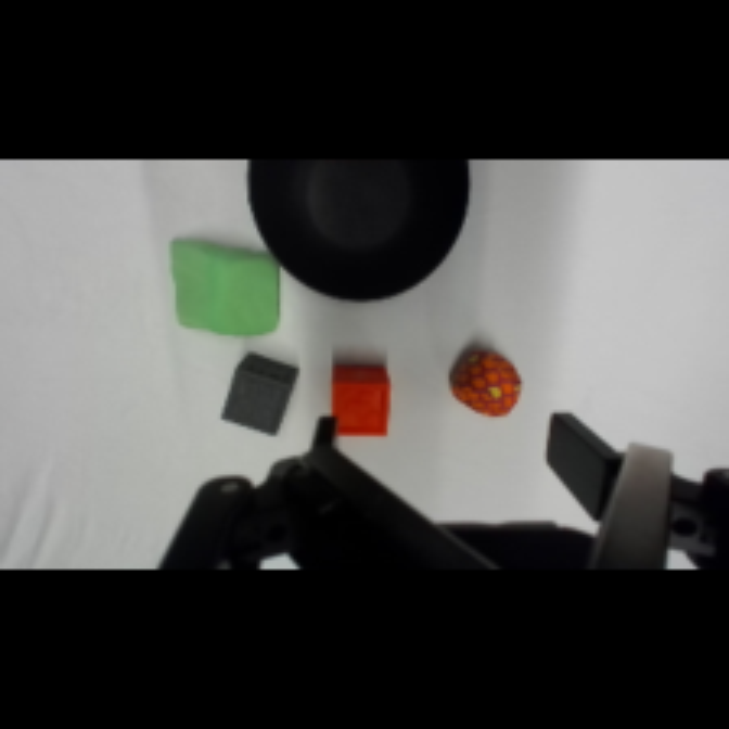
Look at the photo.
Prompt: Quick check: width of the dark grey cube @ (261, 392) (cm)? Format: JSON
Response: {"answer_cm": 5.4}

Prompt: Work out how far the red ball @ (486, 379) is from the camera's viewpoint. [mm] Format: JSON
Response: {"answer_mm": 369}

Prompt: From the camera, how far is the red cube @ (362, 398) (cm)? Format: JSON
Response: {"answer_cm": 38.0}

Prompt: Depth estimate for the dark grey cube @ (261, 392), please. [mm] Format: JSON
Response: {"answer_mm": 374}

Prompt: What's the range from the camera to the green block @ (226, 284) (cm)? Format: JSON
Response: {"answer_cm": 34.7}

